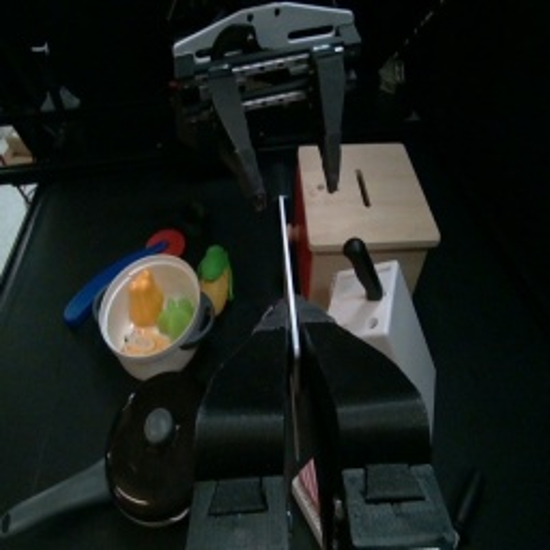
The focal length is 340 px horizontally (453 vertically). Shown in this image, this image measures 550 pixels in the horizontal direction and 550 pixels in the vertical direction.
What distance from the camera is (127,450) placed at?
1.112 feet

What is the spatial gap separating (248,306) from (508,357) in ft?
1.214

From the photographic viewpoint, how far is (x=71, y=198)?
69.7 cm

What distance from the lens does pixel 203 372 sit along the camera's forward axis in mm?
455

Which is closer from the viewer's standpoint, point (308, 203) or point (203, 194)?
point (308, 203)

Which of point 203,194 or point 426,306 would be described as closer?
point 426,306

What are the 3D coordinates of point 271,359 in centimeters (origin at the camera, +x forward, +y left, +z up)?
(9.3, 0.1, -1.7)

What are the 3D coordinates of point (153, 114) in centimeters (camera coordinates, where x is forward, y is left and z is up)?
(77.0, 27.8, 27.7)

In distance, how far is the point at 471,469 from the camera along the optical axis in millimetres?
377

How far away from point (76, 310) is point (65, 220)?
0.225 meters

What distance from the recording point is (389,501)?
0.069 m

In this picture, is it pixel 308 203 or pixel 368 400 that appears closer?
pixel 368 400

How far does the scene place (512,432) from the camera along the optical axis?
39.9 centimetres

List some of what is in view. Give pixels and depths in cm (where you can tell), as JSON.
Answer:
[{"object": "wooden box", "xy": [370, 205], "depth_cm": 43.8}, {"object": "blade", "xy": [286, 258]}]

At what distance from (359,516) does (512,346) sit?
1.678 feet

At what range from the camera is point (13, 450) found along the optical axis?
1.310 feet

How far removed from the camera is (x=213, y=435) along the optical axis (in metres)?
0.072

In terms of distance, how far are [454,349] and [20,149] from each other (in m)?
0.923
